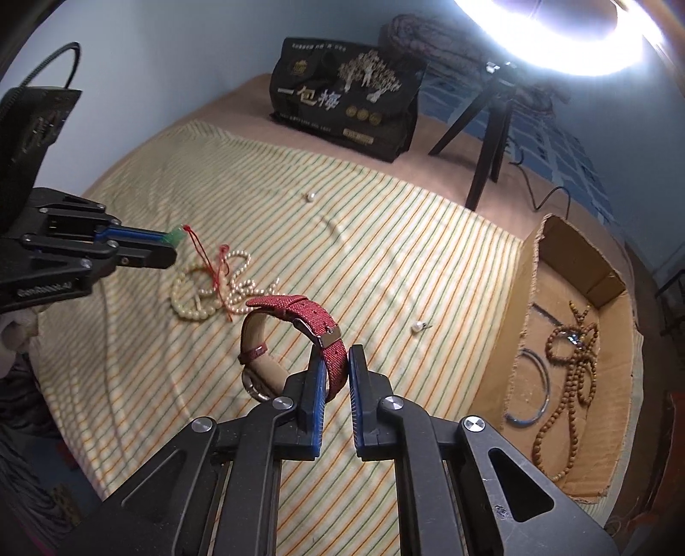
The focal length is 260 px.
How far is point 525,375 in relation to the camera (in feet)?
0.593

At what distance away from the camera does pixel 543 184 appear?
14.29 inches

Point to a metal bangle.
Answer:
(531, 385)

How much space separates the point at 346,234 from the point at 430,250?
8.5 centimetres

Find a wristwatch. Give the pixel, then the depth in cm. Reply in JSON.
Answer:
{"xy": [300, 314], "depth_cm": 11.4}

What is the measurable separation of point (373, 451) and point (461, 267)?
0.713 feet

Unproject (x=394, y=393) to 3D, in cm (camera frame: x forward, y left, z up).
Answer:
(17.8, -4.2, -8.0)

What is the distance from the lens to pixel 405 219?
0.268 meters

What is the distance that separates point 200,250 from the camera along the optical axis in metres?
0.234

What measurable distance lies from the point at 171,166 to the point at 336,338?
0.363 metres

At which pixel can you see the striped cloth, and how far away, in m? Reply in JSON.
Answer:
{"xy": [385, 240], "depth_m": 0.252}

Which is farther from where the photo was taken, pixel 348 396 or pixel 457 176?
pixel 457 176

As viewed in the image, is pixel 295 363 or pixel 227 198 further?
pixel 227 198

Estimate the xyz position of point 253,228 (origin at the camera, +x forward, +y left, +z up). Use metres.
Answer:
(0.251, 0.084, 0.056)

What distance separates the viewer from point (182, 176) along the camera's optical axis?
0.289 metres

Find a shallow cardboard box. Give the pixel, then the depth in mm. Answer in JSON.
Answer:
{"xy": [531, 274], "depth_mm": 170}

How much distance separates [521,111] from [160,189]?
1.152m

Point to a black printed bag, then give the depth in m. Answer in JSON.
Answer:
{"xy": [347, 99], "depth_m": 0.301}

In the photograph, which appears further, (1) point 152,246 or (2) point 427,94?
(2) point 427,94

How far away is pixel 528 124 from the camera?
0.605 meters

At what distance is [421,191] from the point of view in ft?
0.955

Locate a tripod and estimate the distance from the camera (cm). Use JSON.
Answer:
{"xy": [488, 141], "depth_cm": 24.4}

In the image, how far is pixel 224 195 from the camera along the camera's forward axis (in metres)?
0.273
